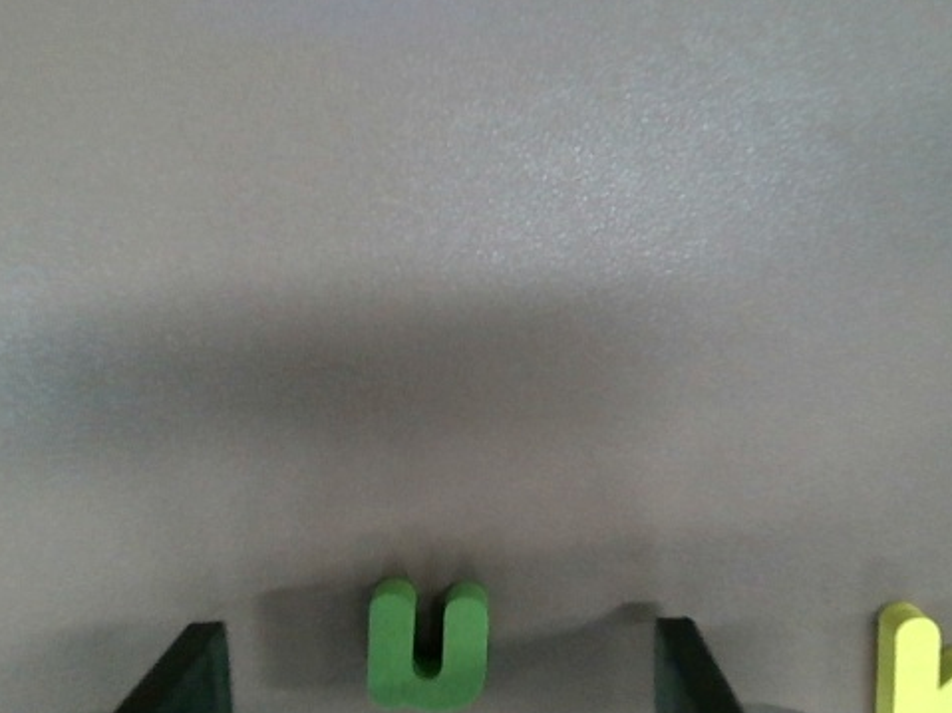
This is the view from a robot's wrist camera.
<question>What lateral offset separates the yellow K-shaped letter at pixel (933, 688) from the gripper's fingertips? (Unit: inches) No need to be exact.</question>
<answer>Right by 4 inches</answer>
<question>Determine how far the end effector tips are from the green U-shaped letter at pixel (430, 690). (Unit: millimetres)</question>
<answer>16 millimetres</answer>
